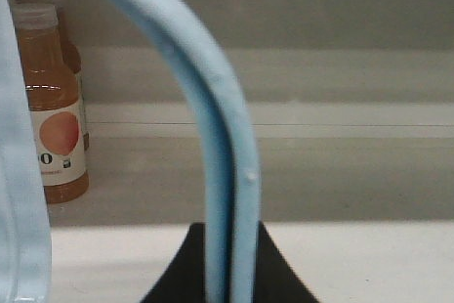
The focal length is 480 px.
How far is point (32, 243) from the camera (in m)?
0.218
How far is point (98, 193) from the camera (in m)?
0.488
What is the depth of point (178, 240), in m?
0.429
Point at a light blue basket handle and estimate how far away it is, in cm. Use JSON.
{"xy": [222, 134], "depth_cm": 8.9}
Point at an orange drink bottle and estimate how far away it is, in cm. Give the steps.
Position in the image: (53, 110)
Edge pixels: (39, 4), (74, 198)
Size in the image = √((74 − 39)² + (198 − 4)²) = 197 px
True size ≈ 18.5 cm
Depth = focal length × true size ÷ size in the image = 480 × 18.5 ÷ 197 = 45.1 cm
